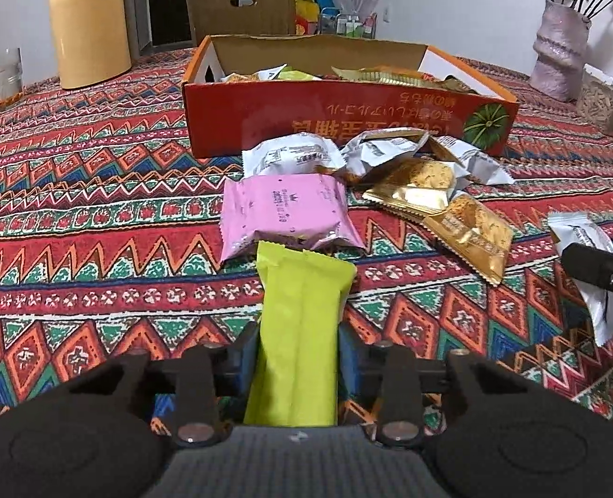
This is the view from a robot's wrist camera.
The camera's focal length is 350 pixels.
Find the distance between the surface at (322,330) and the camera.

The surface at (322,330) sits about 0.148 meters away.

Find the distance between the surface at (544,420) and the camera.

The surface at (544,420) sits about 0.054 meters away.

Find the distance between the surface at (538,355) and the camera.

The surface at (538,355) sits about 0.167 meters away.

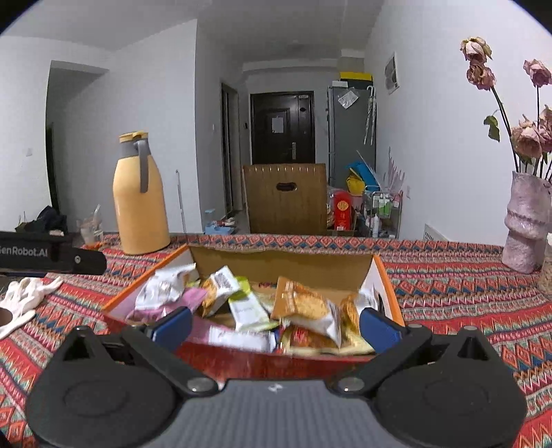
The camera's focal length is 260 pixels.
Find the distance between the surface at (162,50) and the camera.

The surface at (162,50) sits about 2.104 meters away.

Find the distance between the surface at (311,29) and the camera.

The surface at (311,29) sits about 2.429 meters away.

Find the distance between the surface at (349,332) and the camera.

The surface at (349,332) sits about 0.248 meters away.

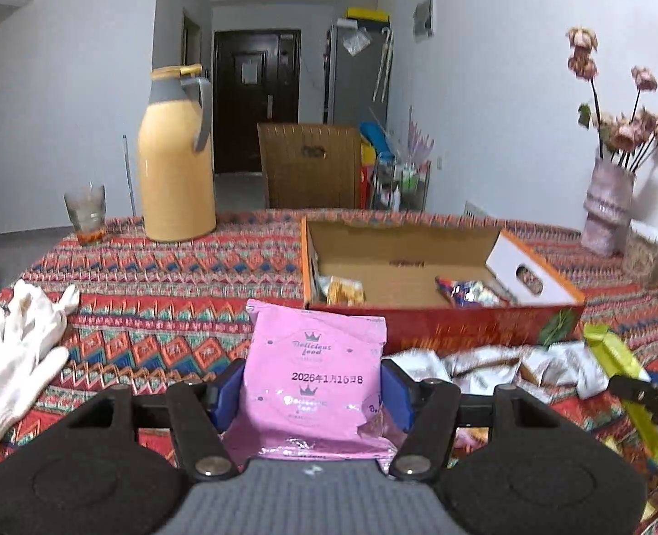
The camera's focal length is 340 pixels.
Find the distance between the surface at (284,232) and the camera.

The surface at (284,232) sits about 0.608 meters away.

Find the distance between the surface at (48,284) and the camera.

The surface at (48,284) sits about 0.400 meters away.

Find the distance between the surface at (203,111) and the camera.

The surface at (203,111) sits about 0.470 meters away.

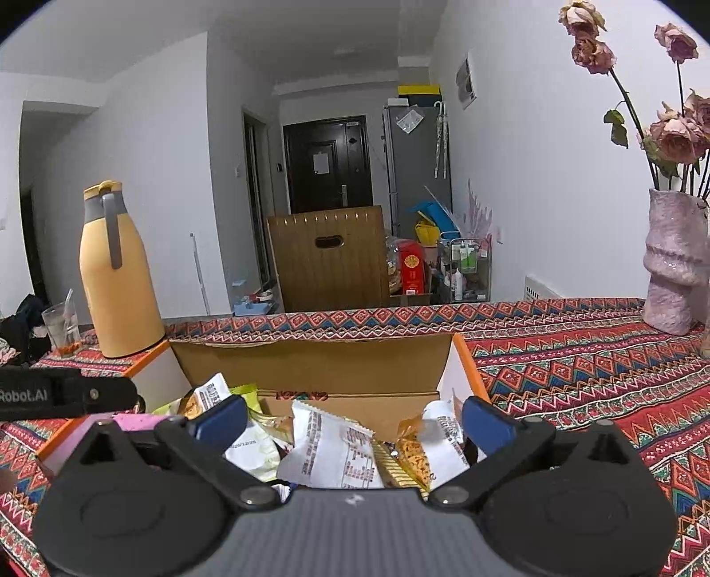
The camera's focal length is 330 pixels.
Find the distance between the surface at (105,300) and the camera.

The surface at (105,300) sits about 0.443 meters away.

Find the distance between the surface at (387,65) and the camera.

The surface at (387,65) sits about 3.231 meters away.

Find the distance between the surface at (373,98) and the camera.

The surface at (373,98) sits about 3.829 meters away.

